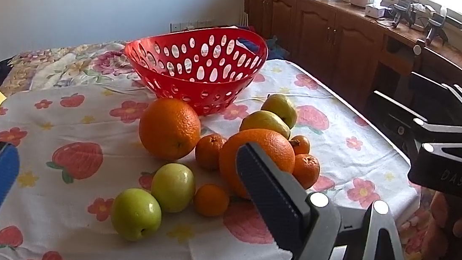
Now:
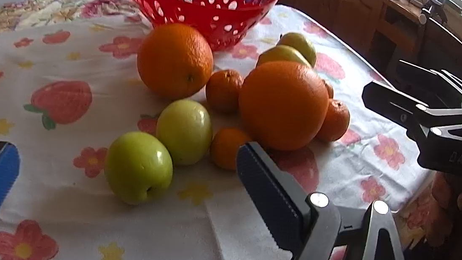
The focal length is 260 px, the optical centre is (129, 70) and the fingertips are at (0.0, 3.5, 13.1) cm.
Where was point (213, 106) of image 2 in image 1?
[200, 164]
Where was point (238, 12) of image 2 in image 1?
[224, 84]
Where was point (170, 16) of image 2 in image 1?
[167, 90]
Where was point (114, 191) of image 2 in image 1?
[117, 231]
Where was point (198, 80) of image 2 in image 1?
[186, 147]
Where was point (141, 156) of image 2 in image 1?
[137, 207]
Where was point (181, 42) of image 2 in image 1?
[173, 117]
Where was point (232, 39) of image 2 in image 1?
[223, 103]
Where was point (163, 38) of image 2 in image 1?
[158, 113]
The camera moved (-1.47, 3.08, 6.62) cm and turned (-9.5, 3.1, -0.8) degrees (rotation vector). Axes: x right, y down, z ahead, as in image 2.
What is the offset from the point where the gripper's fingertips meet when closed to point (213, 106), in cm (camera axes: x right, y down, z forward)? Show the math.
Match in image 1: (200, 164)
Lens distortion: too large to triangulate
Estimated depth ≈ 25.6 cm
Right of the camera ≈ 8.6 cm
Down from the camera ≈ 3.8 cm
Offset = (right, down, depth) − fingertips = (8.6, 3.8, 25.6) − (0.0, 3.5, 13.1) = (8.6, 0.3, 12.5) cm
Between the fingers? no
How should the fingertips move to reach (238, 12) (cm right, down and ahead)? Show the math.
Match in image 1: (224, 84)
Lens distortion: too large to triangulate
Estimated depth ≈ 26.9 cm
Right of the camera ≈ 12.3 cm
Down from the camera ≈ -6.5 cm
Offset = (right, down, depth) − fingertips = (12.3, -6.5, 26.9) − (0.0, 3.5, 13.1) = (12.3, -10.0, 13.8) cm
Between the fingers? no
